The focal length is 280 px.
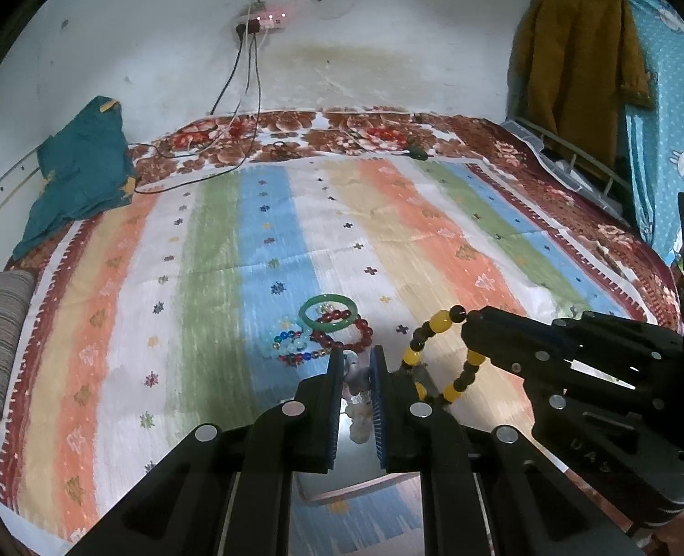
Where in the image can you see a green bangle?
(329,311)

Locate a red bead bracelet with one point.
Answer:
(351, 335)

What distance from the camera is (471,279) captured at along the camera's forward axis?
436mm

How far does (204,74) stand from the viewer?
70.3cm

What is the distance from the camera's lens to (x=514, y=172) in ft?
2.870

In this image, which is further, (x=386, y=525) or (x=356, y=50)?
(x=356, y=50)

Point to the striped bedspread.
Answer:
(204, 279)

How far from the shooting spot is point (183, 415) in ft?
0.801

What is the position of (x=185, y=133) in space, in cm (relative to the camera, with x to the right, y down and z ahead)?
(-56.1, -51.6, 79.5)

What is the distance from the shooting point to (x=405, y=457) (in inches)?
2.40

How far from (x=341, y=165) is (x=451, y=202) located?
308 millimetres

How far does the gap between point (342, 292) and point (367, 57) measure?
942 mm

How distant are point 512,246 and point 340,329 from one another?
427 millimetres

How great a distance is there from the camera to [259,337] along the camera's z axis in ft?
1.106

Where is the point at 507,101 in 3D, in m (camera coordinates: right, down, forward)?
(0.800, -0.888, 1.010)

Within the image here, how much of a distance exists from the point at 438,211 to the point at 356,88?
2.208 ft

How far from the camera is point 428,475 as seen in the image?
0.053m

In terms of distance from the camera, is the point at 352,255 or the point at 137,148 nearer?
the point at 352,255

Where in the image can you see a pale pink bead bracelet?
[358, 398]

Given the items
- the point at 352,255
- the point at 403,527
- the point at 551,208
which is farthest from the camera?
the point at 551,208

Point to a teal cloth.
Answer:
(78, 168)

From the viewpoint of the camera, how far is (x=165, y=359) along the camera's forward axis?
29.4 cm

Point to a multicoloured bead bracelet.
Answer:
(291, 345)
